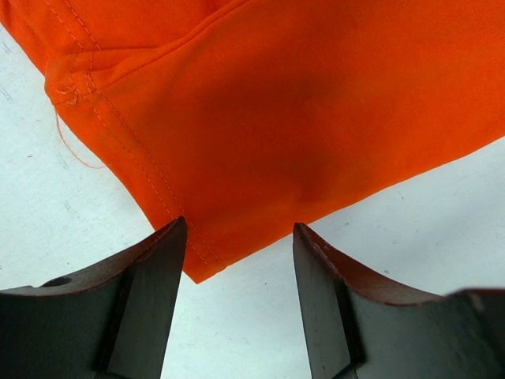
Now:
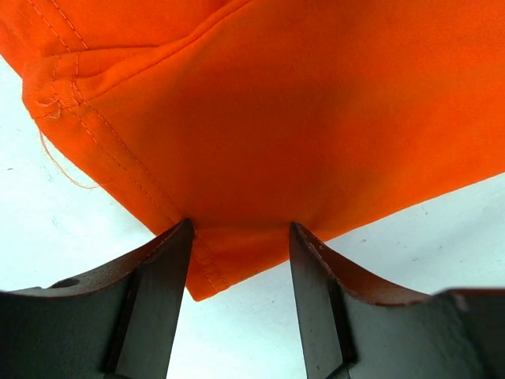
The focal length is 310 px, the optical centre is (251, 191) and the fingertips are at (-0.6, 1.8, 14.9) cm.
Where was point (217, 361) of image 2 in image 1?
[214, 345]
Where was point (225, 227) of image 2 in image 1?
[219, 210]
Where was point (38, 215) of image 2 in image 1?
[52, 199]
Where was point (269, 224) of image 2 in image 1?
[259, 207]
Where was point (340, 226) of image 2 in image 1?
[323, 209]
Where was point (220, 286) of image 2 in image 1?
[216, 267]
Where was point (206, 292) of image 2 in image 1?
[203, 274]
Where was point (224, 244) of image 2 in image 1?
[219, 227]
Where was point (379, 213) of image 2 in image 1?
[361, 195]
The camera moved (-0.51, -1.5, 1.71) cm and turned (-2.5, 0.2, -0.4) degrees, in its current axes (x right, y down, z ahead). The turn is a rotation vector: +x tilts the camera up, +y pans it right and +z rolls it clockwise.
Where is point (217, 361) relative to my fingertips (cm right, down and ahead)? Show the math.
Same point in image 1: (214, 345)
Lens distortion: small
With the camera's turn undone = (214, 345) rotated by (2.5, -0.2, 0.4) degrees = (213, 328)
Parallax in y = 328 - 361 = -33 px
Pixels from centre = 328 - 191 = 137 px
Depth = (focal length × move down - pixels from centre × move ahead) / parallax = (310 × (-1.5) - 137 × 1.71) / (-33) = (-465 - 234.27) / (-33) = -699.27 / (-33) = 21.2 cm
Right of the camera = (x - centre x) × depth / focal length = (217 - 251) × 21.2 / 310 = -2.3 cm
Down from the camera = (y - centre y) × depth / focal length = (361 - 191) × 21.2 / 310 = 11.6 cm
From the fingertips = (right, down, depth) - fingertips = (-2.3, 11.6, 21.2) - (-0.6, 1.8, 14.9) = (-1.7, 9.8, 6.3) cm
Would closing now pinch that exact spot? no
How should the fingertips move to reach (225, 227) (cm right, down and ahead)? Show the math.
Same point in image 1: (219, 210)
Lens distortion: small
With the camera's turn undone = (219, 210) rotated by (2.5, -0.2, 0.4) degrees = (218, 196)
Parallax in y = 196 - 227 = -31 px
Pixels from centre = 196 - 191 = 5 px
Depth = (focal length × move down - pixels from centre × move ahead) / parallax = (310 × (-1.5) - 5 × 1.71) / (-31) = (-465 - 8.55) / (-31) = -473.55 / (-31) = 15.3 cm
Right of the camera = (x - centre x) × depth / focal length = (225 - 251) × 15.3 / 310 = -1.3 cm
Down from the camera = (y - centre y) × depth / focal length = (227 - 191) × 15.3 / 310 = 1.8 cm
From the fingertips = (right, down, depth) - fingertips = (-1.3, 1.8, 15.3) - (-0.6, 1.8, 14.9) = (-0.7, 0.0, 0.4) cm
Would closing now pinch that exact spot? yes
